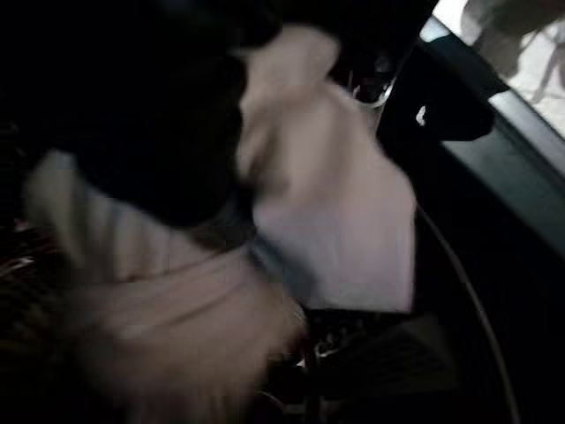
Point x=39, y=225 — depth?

0.083 m

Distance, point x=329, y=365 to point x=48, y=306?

0.156 m

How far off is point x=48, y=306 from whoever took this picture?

0.157 m

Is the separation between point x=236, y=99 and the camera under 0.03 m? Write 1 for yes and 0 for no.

0

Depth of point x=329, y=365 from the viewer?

0.101 m

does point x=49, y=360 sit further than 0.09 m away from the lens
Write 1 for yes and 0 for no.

1

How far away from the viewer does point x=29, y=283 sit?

0.161 m

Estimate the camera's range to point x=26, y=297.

0.156 m

